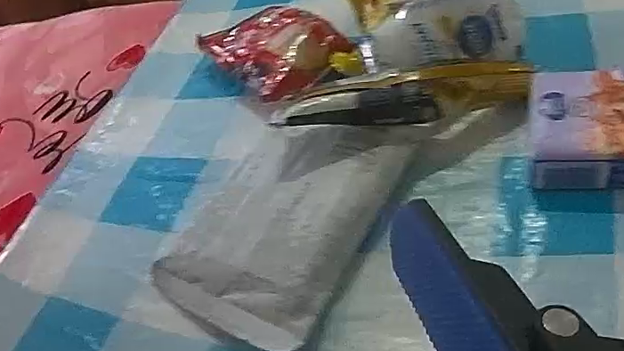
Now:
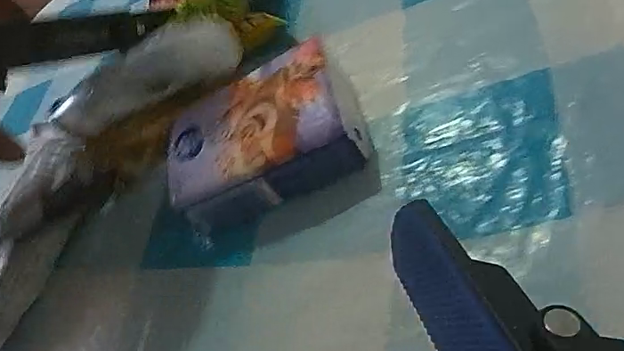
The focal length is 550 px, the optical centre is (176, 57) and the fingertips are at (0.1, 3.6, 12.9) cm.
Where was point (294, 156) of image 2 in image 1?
out of view
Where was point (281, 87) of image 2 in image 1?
out of view
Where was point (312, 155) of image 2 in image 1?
out of view
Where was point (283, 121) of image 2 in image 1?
out of view
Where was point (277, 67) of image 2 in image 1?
out of view
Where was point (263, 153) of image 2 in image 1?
[621, 144]
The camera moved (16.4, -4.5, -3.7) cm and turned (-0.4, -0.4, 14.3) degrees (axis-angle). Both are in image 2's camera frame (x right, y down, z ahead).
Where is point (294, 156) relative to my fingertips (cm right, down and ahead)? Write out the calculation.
Match in image 1: out of view, so can't triangulate
Estimated depth ≈ 18.8 cm
Right of the camera = (x - centre x) · depth / focal length = (294 - 176) · 18.8 / 550 = 4.0 cm
Down from the camera = (y - centre y) · depth / focal length = (156 - 57) · 18.8 / 550 = 3.4 cm
Offset = (right, down, depth) - fingertips = (4.0, 3.4, 18.8) - (0.1, 3.6, 12.9) = (3.9, -0.2, 5.9) cm
Between the fingers? no
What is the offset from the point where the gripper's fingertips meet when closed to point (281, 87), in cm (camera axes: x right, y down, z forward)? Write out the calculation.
Match in image 1: out of view, so can't triangulate
Estimated depth ≈ 20.9 cm
Right of the camera = (x - centre x) · depth / focal length = (281 - 176) · 20.9 / 550 = 4.0 cm
Down from the camera = (y - centre y) · depth / focal length = (87 - 57) · 20.9 / 550 = 1.1 cm
Offset = (right, down, depth) - fingertips = (4.0, 1.1, 20.9) - (0.1, 3.6, 12.9) = (3.9, -2.5, 8.0) cm
Between the fingers? no
